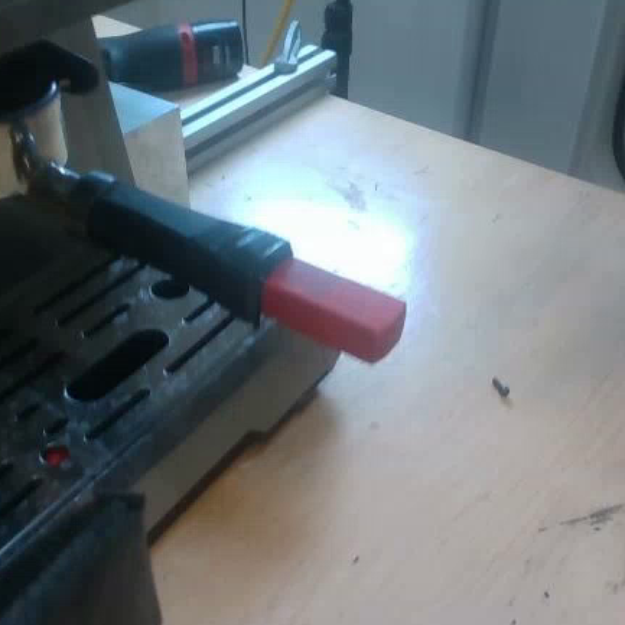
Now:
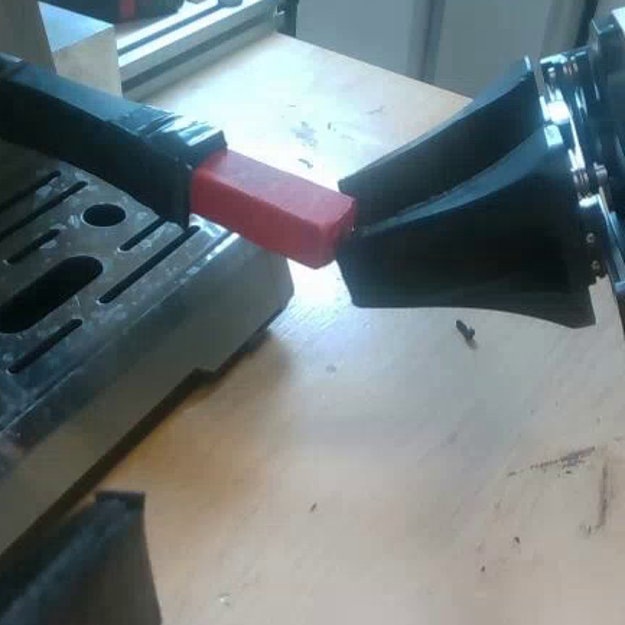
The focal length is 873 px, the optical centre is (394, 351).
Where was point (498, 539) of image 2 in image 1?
[528, 593]
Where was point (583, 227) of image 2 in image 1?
moved
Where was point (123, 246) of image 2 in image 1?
[186, 318]
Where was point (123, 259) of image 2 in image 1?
[186, 330]
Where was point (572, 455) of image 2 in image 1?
[600, 512]
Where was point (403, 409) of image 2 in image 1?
[441, 466]
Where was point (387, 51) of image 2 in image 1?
[436, 96]
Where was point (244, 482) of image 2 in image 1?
[293, 536]
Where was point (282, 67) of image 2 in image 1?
[333, 129]
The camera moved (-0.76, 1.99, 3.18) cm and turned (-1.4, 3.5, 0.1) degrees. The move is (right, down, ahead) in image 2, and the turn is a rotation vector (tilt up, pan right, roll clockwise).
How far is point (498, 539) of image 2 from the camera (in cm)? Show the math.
Match in image 1: (528, 593)
Lens distortion: small
Without the rotation = (528, 593) rotated by (1.4, -3.5, -0.1) degrees = (474, 568)
Parallax in y = 568 - 539 = 29 px
Pixels from centre = 568 - 351 = 217 px
Depth = (focal length * move down - pixels from centre * move ahead) / parallax = (873 * 1.99 - 217 * 3.18) / 29 = (1737.27 - 690.06) / 29 = 1047.21 / 29 = 36.1 cm
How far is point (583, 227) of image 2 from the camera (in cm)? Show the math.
Match in image 1: it moved, so can't triangulate
Depth by eye: about 22.2 cm
